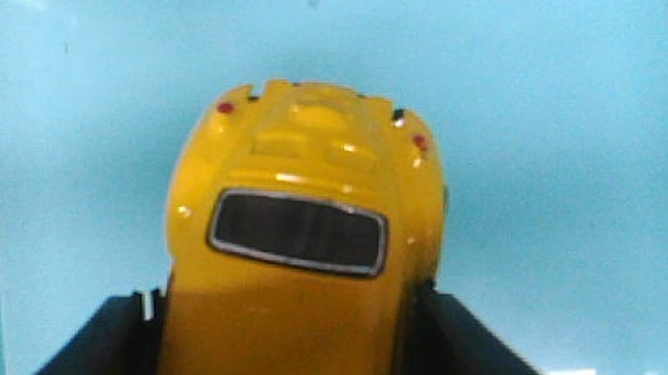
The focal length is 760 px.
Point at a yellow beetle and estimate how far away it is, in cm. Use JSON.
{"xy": [305, 204], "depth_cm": 11.1}
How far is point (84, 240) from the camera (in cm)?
24.7
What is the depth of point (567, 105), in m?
0.230
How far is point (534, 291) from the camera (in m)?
0.229
